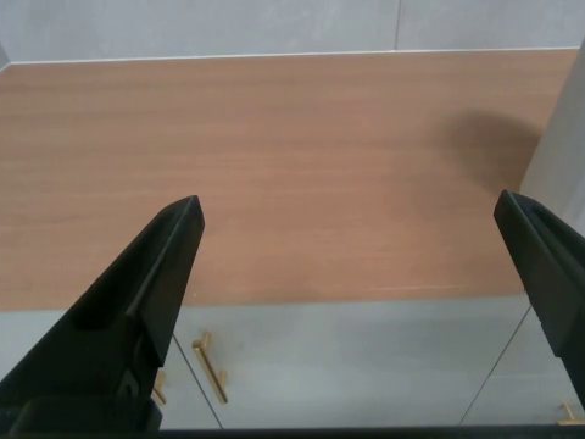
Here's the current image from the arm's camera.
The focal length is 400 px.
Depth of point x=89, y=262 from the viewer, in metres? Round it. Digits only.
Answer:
0.41
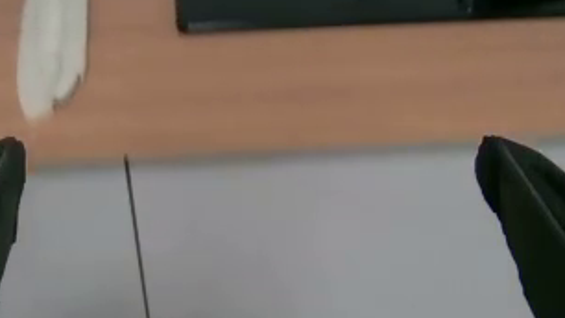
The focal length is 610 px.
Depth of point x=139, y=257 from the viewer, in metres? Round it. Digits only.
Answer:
0.41
